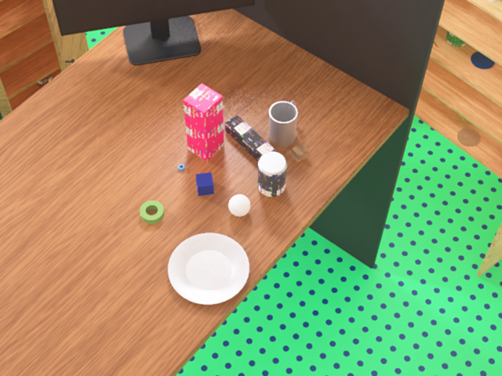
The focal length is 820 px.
camera depth of the can @ (271,174) (metres): 2.10
the spot at pixel (249,298) depth beyond the ball @ (239,205) (metres): 0.94
more remote of the block @ (300,153) and the spot at pixel (270,274): spot at pixel (270,274)
